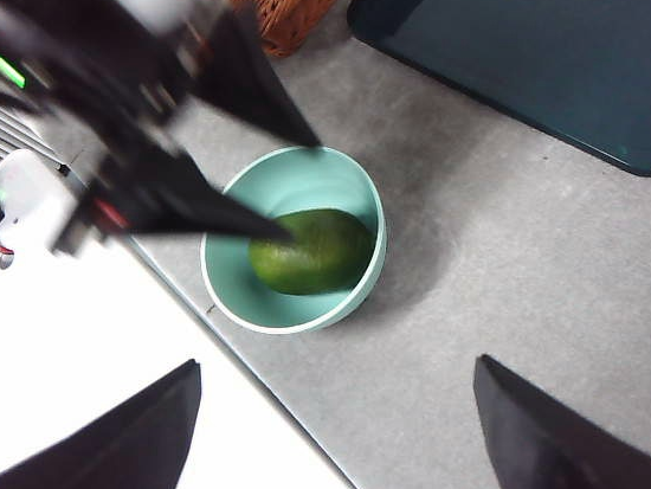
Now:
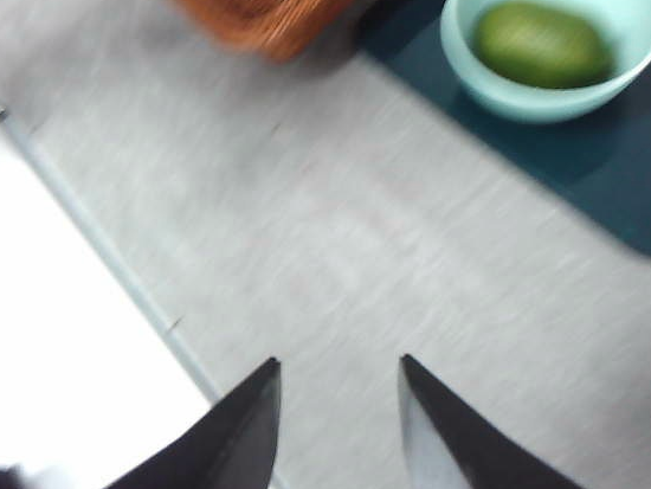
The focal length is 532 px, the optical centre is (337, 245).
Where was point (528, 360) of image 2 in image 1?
[539, 292]
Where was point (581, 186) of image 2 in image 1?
[572, 121]
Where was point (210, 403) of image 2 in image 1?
[246, 373]
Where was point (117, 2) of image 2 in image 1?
hidden
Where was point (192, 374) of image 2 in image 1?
[228, 350]
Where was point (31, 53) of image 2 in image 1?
hidden
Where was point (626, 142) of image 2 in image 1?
[611, 74]
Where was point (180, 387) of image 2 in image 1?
[219, 363]
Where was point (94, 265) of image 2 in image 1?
[134, 267]
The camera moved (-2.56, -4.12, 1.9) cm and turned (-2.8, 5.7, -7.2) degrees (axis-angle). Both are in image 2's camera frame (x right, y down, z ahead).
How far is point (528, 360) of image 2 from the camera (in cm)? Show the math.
In image 1: (539, 292)
Lens distortion: small
With the camera's turn undone = (539, 292) rotated by (2.8, -5.7, 7.2) degrees = (474, 286)
Parallax in y = 286 - 360 = -74 px
Pixels from centre = 286 - 245 = 41 px
Depth = (focal length × move down - pixels from centre × move ahead) / parallax = (532 × (-4.12) - 41 × 1.9) / (-74) = (-2191.84 - 77.9) / (-74) = -2269.74 / (-74) = 30.7 cm
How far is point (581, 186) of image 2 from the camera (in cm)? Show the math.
In image 1: (572, 121)
Lens distortion: small
With the camera's turn undone = (572, 121) rotated by (2.8, -5.7, 7.2) degrees = (528, 125)
Parallax in y = 125 - 186 = -61 px
Pixels from centre = 125 - 245 = -120 px
Depth = (focal length × move down - pixels from centre × move ahead) / parallax = (532 × (-4.12) - (-120) × 1.9) / (-61) = (-2191.84 - (-228)) / (-61) = -1963.84 / (-61) = 32.2 cm
